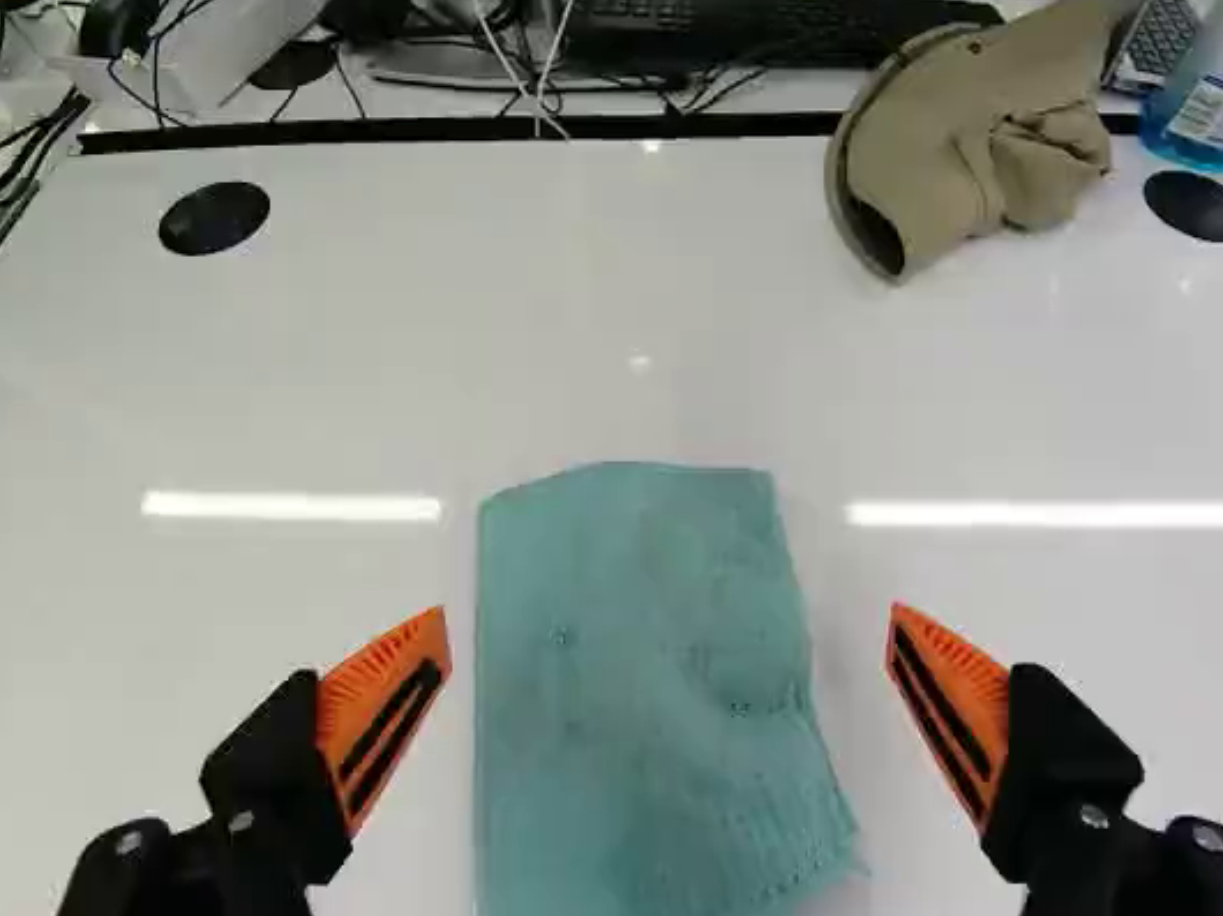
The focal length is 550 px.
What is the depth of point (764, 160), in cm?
46.9
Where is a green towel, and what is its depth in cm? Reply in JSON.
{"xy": [663, 813], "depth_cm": 23.4}
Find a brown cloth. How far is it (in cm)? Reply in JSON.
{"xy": [974, 132], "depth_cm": 43.3}
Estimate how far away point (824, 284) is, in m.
0.405
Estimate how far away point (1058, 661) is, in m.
0.287
